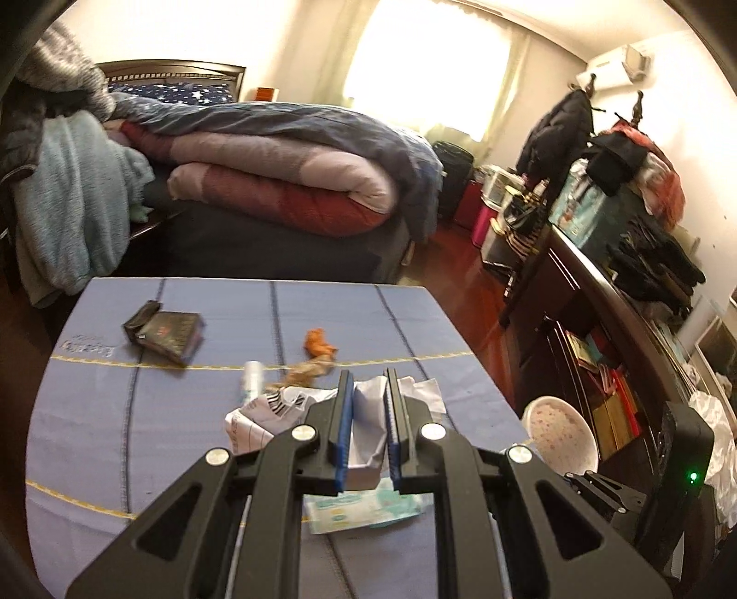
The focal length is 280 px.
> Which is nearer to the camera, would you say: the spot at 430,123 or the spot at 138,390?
the spot at 138,390
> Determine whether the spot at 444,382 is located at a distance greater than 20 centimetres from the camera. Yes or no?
yes
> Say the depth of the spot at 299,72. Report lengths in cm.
approximately 225.4 centimetres
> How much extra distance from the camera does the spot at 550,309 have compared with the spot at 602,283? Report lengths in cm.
approximately 29.8 centimetres
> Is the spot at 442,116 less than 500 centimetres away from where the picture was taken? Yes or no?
yes
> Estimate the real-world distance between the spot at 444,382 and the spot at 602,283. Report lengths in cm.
approximately 76.1 centimetres
